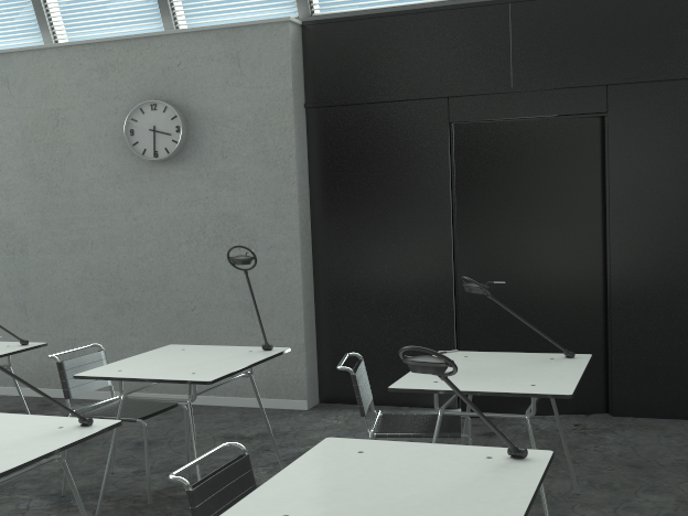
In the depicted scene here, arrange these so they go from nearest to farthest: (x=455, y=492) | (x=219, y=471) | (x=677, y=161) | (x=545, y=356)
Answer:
(x=455, y=492) < (x=219, y=471) < (x=545, y=356) < (x=677, y=161)

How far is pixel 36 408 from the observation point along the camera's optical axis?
669 centimetres

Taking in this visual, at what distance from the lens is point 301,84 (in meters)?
6.41

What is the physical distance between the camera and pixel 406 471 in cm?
270

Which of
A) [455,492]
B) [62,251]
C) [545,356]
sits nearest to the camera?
[455,492]

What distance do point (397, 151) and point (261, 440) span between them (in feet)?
6.64

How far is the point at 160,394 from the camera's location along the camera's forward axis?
6.76 m

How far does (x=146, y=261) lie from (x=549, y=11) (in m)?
3.07

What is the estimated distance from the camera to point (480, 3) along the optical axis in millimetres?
6049

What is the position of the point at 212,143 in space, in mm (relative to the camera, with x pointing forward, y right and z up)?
(6456, -874, 757)

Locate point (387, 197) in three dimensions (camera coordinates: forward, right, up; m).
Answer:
(6.33, 0.28, 0.39)

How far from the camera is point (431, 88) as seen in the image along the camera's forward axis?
6.17 m

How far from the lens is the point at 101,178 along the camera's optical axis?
674cm

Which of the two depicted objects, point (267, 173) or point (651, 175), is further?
point (267, 173)

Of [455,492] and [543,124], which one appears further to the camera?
[543,124]

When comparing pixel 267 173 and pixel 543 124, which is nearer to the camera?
pixel 543 124

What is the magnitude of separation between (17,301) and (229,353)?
115 inches

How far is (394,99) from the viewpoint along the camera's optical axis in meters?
6.25

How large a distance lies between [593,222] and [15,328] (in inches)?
163

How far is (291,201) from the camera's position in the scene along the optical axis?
631cm

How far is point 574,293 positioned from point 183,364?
2.63m

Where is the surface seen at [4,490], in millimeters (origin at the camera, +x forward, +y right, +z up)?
(4797, -1704, -1167)

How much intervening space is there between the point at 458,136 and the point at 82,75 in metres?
2.68
